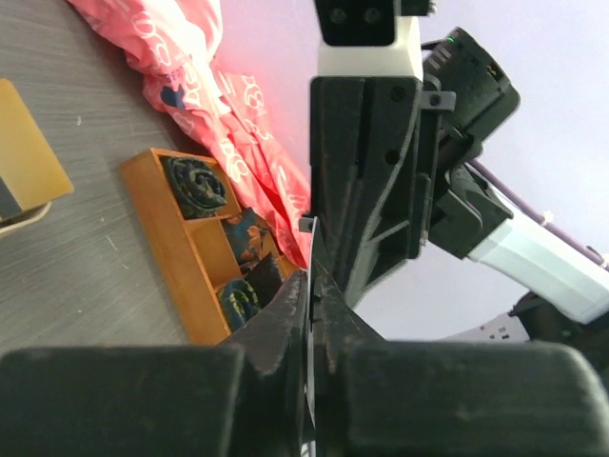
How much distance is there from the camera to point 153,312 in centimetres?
42.1

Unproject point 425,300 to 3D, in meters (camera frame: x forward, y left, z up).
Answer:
(0.796, -0.237, -0.140)

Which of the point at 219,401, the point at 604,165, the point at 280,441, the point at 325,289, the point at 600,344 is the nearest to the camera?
the point at 219,401

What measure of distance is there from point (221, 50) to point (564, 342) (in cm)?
68.1

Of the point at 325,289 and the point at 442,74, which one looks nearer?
the point at 325,289

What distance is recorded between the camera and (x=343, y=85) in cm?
20.8

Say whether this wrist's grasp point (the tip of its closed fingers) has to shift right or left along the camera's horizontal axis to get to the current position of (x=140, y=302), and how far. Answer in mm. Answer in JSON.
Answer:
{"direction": "left", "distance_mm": 164}

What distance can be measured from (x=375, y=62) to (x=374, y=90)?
0.020 metres

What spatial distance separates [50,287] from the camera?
324 millimetres

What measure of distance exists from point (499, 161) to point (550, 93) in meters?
0.129

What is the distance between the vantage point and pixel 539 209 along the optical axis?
0.707 metres

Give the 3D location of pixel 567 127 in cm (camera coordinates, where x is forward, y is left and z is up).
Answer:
(66.4, -43.4, 16.7)

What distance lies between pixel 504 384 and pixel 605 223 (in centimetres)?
83.1

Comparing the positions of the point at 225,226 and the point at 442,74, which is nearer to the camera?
the point at 442,74

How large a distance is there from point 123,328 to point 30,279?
0.307ft

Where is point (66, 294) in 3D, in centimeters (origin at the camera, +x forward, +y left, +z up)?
(33.3, 19.2, -5.3)

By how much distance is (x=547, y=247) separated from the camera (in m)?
0.353

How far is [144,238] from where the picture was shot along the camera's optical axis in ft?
1.496

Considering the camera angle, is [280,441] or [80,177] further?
[80,177]

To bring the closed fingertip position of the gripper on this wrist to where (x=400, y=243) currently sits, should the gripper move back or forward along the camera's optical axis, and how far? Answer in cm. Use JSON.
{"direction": "forward", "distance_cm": 8.2}

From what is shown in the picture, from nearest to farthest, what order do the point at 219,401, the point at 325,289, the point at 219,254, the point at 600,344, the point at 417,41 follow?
the point at 219,401 < the point at 325,289 < the point at 417,41 < the point at 600,344 < the point at 219,254

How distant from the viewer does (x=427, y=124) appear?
0.227 metres

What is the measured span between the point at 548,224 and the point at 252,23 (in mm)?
581

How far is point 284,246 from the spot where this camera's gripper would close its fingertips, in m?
0.559

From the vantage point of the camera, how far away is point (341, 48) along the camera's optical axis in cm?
22.0

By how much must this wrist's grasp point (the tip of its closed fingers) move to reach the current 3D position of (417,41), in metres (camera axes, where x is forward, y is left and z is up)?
(0.073, -0.061, 0.121)

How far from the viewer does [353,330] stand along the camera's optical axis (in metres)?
0.090
